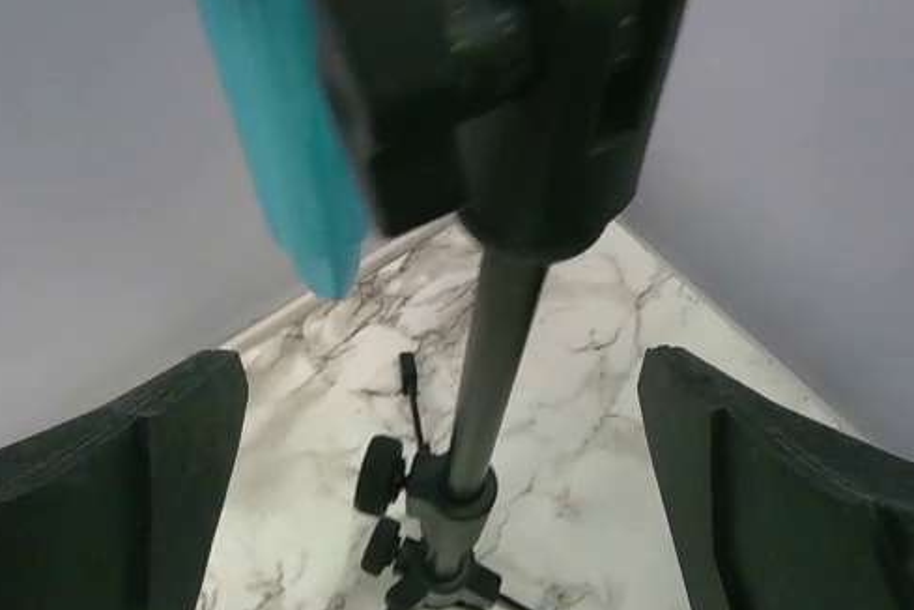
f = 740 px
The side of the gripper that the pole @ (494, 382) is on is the right.
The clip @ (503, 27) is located 0.095m from the end effector's fingertips.
